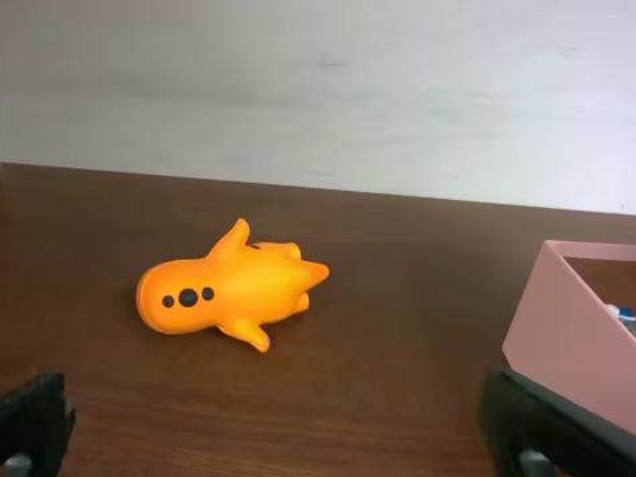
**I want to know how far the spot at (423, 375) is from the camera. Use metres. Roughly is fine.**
0.33 metres

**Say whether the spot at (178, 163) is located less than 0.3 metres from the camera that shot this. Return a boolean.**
false

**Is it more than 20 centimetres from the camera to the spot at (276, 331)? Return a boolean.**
true

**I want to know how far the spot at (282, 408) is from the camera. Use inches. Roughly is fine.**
12 inches

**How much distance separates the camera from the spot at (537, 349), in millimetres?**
314 millimetres

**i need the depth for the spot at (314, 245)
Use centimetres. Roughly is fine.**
49 centimetres

